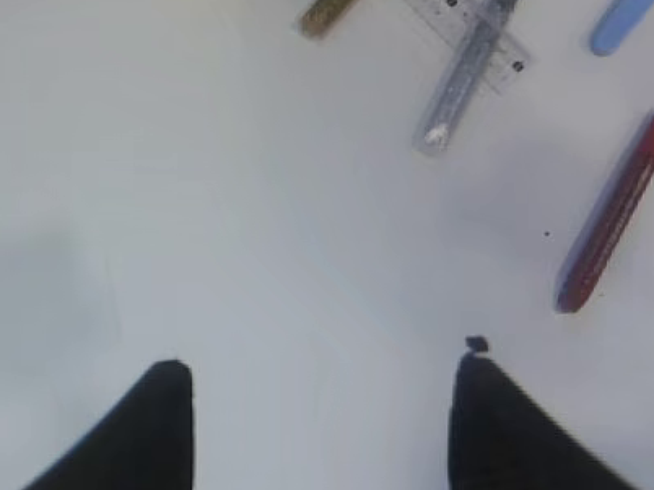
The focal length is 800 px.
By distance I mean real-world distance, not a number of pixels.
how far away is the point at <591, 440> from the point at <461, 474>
Just about 12.4 inches.
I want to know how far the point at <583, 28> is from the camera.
The depth is 17.8 inches.
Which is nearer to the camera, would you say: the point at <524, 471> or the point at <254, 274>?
The point at <524, 471> is nearer.
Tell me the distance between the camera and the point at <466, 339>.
It's 15.8 inches away.
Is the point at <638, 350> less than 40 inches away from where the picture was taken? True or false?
True
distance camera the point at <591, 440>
15.8 inches.
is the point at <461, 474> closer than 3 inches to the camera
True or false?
False
